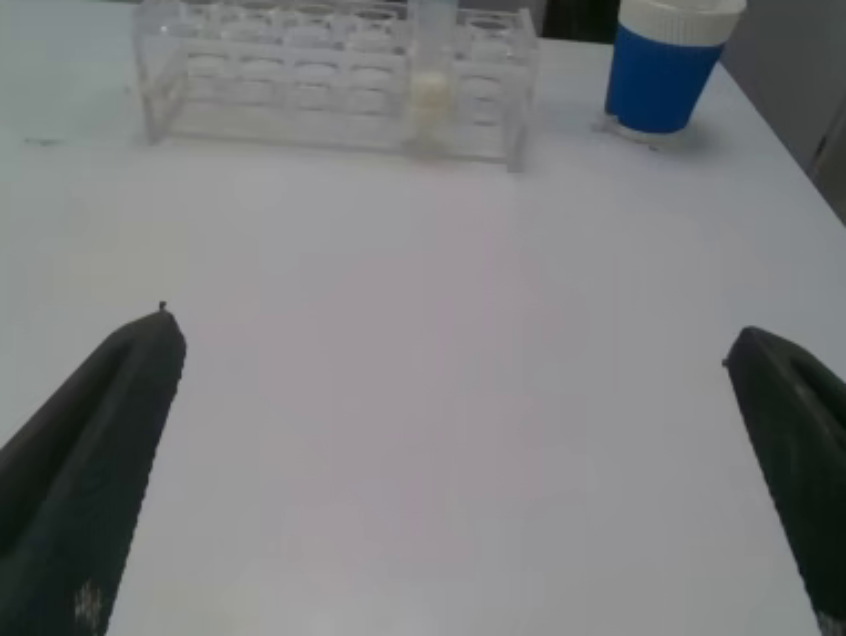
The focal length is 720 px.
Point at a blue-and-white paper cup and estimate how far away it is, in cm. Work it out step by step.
Position in the image: (678, 16)
Opposite edges: (613, 51), (714, 65)
Apparent span = sqrt((714 - 613)^2 + (65 - 51)^2) = 102 px
True span ≈ 6.4 cm
Depth = focal length * true span / apparent span = 720 * 6.4 / 102 = 45.2 cm
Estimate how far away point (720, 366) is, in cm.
33.3
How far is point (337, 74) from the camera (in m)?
0.445
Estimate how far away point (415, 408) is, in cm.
30.3
